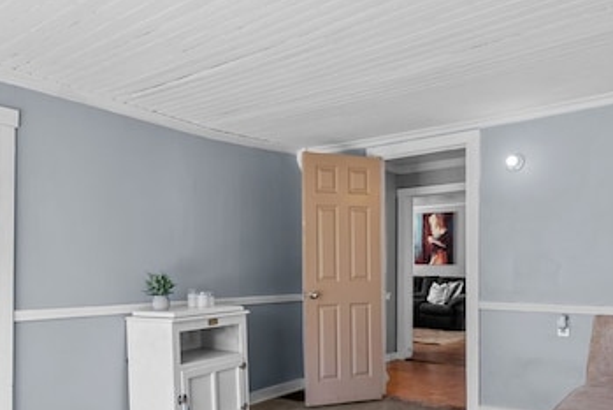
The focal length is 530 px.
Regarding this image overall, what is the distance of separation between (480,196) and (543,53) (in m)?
1.43

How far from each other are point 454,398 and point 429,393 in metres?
0.25

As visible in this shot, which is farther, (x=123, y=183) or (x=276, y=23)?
(x=123, y=183)

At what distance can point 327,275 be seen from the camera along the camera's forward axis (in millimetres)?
4500

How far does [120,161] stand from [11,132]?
74 cm

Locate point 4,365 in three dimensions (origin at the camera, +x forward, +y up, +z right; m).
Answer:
(2.70, -0.88, -1.68)

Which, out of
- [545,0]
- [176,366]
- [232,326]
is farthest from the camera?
[232,326]

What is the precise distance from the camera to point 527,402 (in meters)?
3.95

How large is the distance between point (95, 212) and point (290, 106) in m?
1.51

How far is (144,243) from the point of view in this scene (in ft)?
11.8

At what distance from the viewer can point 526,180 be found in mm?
4139

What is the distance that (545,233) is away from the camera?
403 cm

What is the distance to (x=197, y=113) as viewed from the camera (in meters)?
3.85

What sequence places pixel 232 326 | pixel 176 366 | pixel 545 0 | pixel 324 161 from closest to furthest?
1. pixel 545 0
2. pixel 176 366
3. pixel 232 326
4. pixel 324 161

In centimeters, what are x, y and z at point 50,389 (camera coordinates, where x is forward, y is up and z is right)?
(291, -109, -153)

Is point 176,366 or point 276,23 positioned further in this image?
point 176,366

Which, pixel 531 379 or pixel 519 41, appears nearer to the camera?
pixel 519 41

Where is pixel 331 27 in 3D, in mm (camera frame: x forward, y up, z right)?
(2606, 802, 95)

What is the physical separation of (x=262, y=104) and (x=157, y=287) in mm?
1439

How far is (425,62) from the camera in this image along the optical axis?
3.10 m

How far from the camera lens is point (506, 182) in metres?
4.22

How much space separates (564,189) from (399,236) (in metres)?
3.04

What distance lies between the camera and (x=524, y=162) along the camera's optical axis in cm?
415
